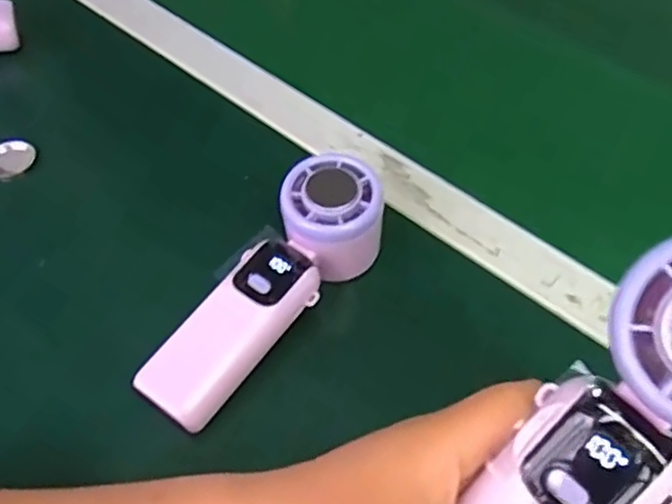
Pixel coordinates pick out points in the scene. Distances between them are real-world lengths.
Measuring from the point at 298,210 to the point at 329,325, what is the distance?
0.314 ft

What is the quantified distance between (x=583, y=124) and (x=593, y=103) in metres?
0.026

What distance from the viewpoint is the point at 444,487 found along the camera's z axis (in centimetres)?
21.0

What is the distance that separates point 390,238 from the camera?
0.412m

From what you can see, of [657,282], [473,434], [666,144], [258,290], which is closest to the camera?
[657,282]

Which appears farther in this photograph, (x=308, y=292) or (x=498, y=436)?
(x=308, y=292)

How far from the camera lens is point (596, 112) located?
755 millimetres

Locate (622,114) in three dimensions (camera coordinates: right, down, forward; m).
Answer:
(0.331, -0.159, 0.748)

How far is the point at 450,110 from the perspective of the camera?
2.605 ft

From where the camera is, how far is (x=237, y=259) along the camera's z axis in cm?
35.8

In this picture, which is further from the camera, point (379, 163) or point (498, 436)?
point (379, 163)

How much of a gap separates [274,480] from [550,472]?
96 millimetres

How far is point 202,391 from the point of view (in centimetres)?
32.2

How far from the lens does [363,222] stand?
353 mm

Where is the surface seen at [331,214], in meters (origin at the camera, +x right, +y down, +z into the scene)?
(-0.002, -0.020, 0.352)

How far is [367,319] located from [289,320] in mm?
93

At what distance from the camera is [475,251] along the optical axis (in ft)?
1.315

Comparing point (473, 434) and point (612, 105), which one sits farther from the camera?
point (612, 105)

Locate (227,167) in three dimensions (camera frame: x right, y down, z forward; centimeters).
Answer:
(-10.0, -7.7, 60.4)

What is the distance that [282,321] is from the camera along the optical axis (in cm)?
34.4

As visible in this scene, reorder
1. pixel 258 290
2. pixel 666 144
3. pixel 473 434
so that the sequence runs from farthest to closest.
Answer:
pixel 666 144, pixel 258 290, pixel 473 434

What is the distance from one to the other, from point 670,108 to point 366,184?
538 millimetres

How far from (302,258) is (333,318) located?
0.262ft
